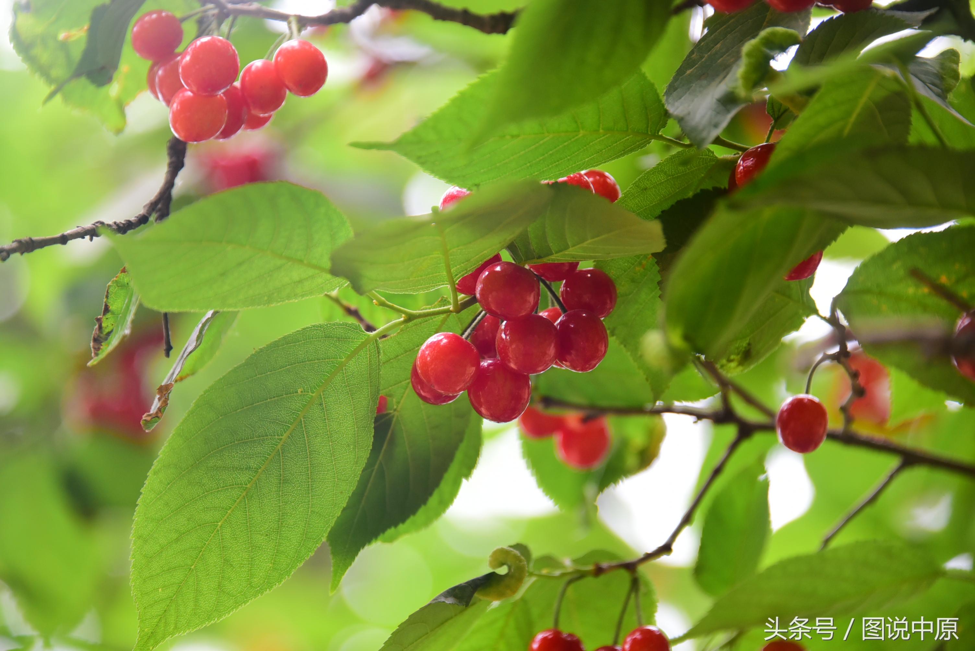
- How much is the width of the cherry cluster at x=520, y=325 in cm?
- Around 5.5 cm.
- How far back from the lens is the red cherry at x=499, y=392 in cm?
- Around 26.6 cm.
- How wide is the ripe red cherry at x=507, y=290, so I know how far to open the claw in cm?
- Around 1.4 cm.
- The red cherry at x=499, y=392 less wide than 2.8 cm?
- Yes.
